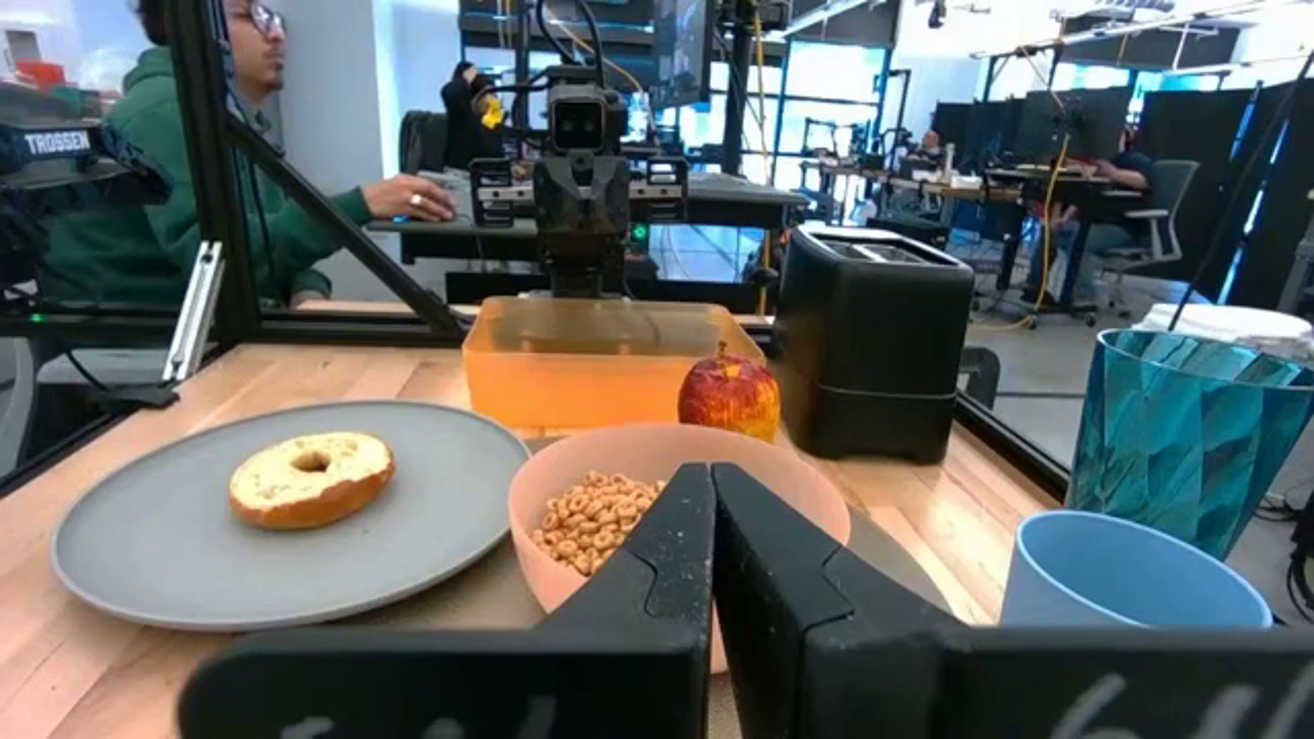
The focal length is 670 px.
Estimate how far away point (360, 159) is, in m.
4.325
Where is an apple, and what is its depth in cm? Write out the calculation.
Position in the image: (727, 391)
Edges: (685, 378), (779, 400)
Size in pixels = sqrt((779 - 685)**2 + (400 - 378)**2) = 97 px
Actual size ~ 7.0 cm
Distance = focal length * actual size / size in pixels = 670 * 7.0 / 97 = 48.4 cm
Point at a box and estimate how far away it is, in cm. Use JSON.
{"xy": [577, 362], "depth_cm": 54.2}
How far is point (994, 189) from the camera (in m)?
4.374
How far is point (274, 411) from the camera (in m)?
0.522
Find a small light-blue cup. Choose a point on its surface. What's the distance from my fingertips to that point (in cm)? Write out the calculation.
Where the fingertips would meet: pixel (714, 486), depth ~ 10.9 cm
Small light-blue cup: pixel (1101, 573), depth ~ 28.1 cm
Forward = object depth - fingertip depth = 28.1 - 10.9 = 17.2 cm
Right of the fingertips ~ 18.3 cm
Down from the fingertips ~ 6.7 cm
Total distance = sqrt(forward**2 + right**2 + down**2) = sqrt(17.2**2 + 18.3**2 + 6.7**2) = 26.0 cm
